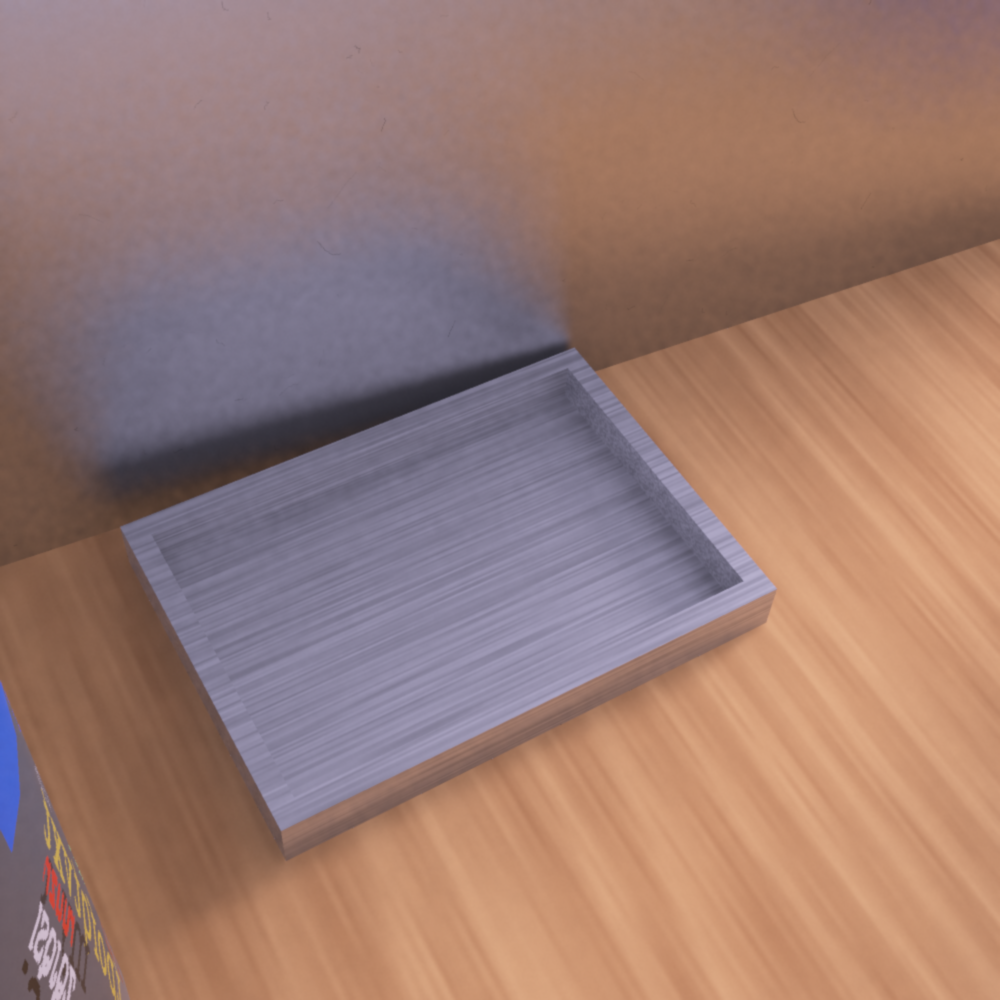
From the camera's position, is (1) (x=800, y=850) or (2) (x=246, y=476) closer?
(1) (x=800, y=850)

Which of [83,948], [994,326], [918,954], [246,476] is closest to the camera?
[83,948]

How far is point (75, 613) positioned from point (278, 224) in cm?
8.4

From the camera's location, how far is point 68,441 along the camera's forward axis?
26.7 centimetres

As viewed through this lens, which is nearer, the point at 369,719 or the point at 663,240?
the point at 369,719

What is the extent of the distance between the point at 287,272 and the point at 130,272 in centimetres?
2.9

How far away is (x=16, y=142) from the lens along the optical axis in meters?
0.218

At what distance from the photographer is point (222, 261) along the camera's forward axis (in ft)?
0.828

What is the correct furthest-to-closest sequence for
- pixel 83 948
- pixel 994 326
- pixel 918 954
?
pixel 994 326 → pixel 918 954 → pixel 83 948

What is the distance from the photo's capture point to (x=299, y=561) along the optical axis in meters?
0.283

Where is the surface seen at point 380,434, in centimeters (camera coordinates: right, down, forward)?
(-2.4, -1.3, 29.4)

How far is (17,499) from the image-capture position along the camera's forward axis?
0.893 feet

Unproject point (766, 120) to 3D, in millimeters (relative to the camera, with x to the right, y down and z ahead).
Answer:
(52, -74, 288)

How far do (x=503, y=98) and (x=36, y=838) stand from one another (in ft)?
0.491

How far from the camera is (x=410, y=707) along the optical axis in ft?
0.866

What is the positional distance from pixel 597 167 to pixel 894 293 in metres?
0.099

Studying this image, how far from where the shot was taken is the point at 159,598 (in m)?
0.267

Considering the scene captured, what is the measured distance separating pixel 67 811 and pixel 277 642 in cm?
4.7

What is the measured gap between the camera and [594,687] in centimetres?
26.3

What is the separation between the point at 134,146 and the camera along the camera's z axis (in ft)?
0.747

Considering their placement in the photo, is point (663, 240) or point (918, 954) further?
point (663, 240)

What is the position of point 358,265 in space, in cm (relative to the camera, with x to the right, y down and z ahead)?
(-2.6, -4.2, 26.7)

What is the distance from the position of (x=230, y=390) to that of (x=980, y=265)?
18.3 centimetres
